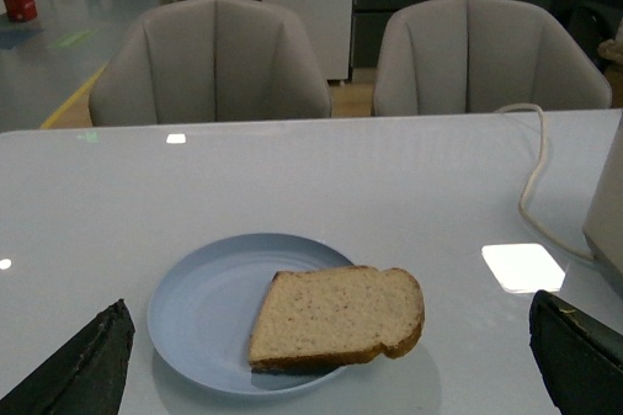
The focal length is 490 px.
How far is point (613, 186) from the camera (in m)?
0.458
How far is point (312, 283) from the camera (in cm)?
44.1
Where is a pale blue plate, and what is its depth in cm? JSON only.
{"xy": [204, 308], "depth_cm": 45.2}
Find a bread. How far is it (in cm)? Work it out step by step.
Pixel: (334, 315)
Opposite edges: (254, 324), (424, 310)
Apparent span = sqrt((424 - 254)**2 + (324 - 310)**2) = 171 px
True span ~ 13.8 cm
Distance from the camera = focal length * true span / apparent span = 490 * 13.8 / 171 = 39.5 cm
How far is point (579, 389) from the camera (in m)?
0.085
